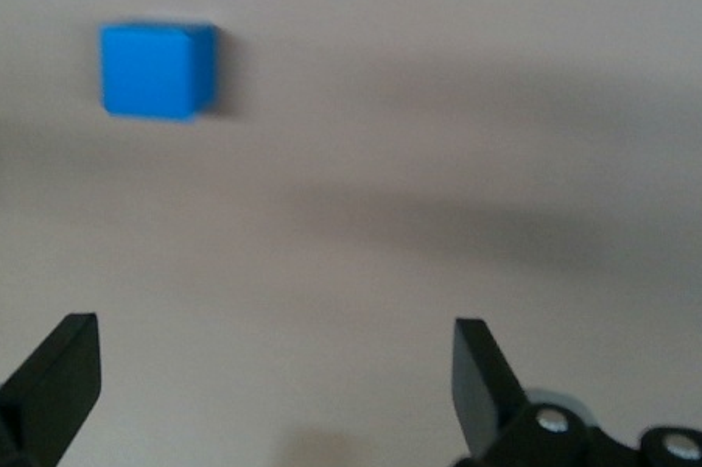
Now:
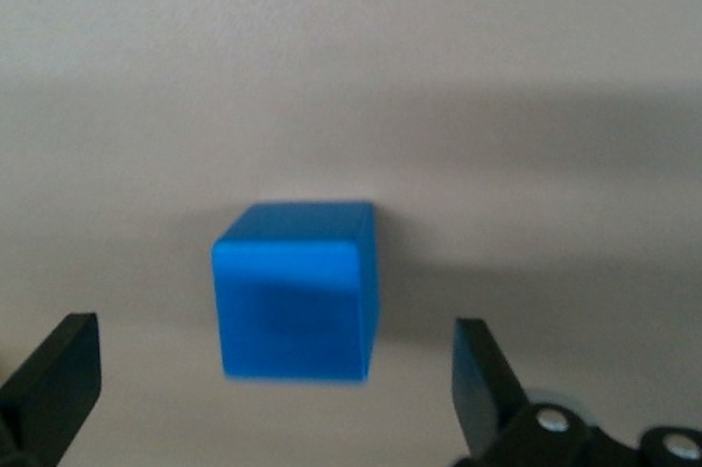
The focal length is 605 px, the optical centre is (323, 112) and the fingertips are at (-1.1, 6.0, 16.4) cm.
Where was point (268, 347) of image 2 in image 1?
[133, 89]
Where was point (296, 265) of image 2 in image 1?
[153, 45]
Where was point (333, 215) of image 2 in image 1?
[186, 27]
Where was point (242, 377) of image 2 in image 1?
[117, 114]
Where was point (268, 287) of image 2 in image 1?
[136, 56]
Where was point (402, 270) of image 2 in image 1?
[232, 72]
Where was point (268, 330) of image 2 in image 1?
[134, 80]
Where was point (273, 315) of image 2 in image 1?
[137, 72]
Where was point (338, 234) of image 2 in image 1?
[182, 31]
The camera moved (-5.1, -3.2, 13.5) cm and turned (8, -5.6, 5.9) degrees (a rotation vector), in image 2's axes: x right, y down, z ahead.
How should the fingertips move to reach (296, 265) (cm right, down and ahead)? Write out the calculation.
In image 1: (153, 45)
Lens distortion: small
With the camera's turn undone = (153, 45) rotated by (-8, 5.6, -5.9) degrees = (214, 145)
Shift in y = 145 - 265 = -120 px
Pixels from centre = 145 - 112 = 33 px
Depth = (focal length * move down - pixels from centre * move ahead) / shift = (605 * (-3.2) - 33 * 13.5) / (-120) = (-1936 - 445.5) / (-120) = -2381.5 / (-120) = 19.8 cm
Right of the camera = (x - centre x) * depth / focal length = (296 - 323) * 19.8 / 605 = -0.9 cm
Down from the camera = (y - centre y) * depth / focal length = (265 - 112) * 19.8 / 605 = 5.0 cm
Offset = (right, down, depth) - fingertips = (-0.9, 5.0, 19.8) - (-1.1, 6.0, 16.4) = (0.2, -1.0, 3.4) cm
Is that point where the fingertips would close? no
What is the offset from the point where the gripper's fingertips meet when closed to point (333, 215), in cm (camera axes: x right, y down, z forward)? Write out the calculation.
In image 1: (186, 27)
Lens distortion: small
With the camera's turn undone = (186, 27) rotated by (-8, 5.6, -5.9) degrees = (244, 124)
Shift in y = 124 - 215 = -91 px
Pixels from centre = 124 - 112 = 12 px
Depth = (focal length * move down - pixels from centre * move ahead) / shift = (605 * (-3.2) - 12 * 13.5) / (-91) = (-1936 - 162) / (-91) = -2098 / (-91) = 23.1 cm
Right of the camera = (x - centre x) * depth / focal length = (333 - 323) * 23.1 / 605 = 0.4 cm
Down from the camera = (y - centre y) * depth / focal length = (215 - 112) * 23.1 / 605 = 3.9 cm
Offset = (right, down, depth) - fingertips = (0.4, 3.9, 23.1) - (-1.1, 6.0, 16.4) = (1.5, -2.1, 6.7) cm
Is that point where the fingertips would close? no
